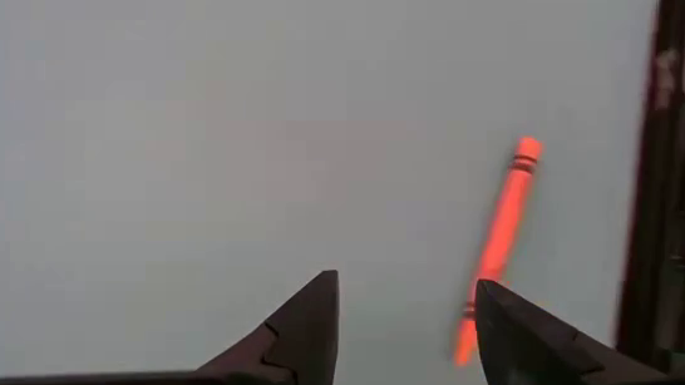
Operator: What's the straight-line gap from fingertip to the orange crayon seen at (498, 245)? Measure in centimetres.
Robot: about 4.9cm
